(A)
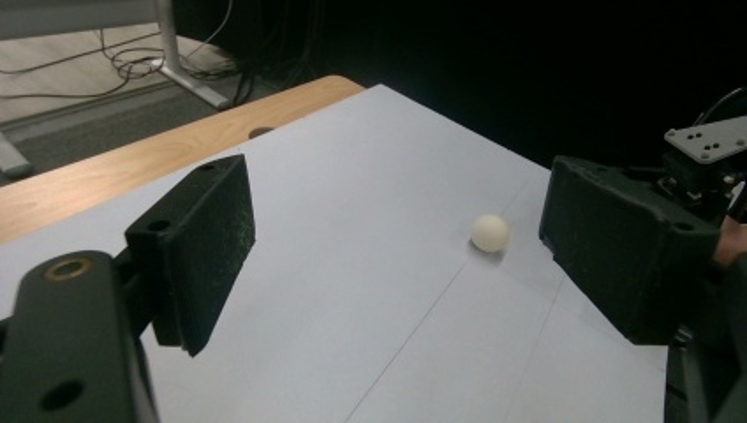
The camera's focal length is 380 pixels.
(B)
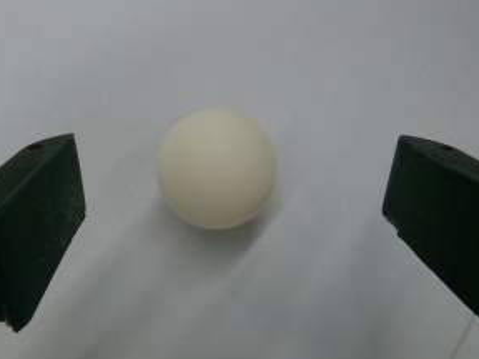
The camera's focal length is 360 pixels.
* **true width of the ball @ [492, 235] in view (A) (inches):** 1.5
